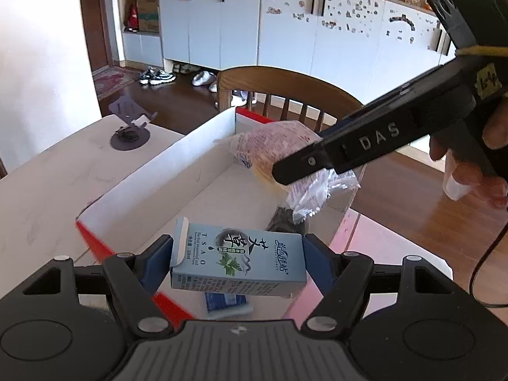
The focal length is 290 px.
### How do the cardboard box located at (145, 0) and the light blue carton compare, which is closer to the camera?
The light blue carton

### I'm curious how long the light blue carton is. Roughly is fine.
62 millimeters

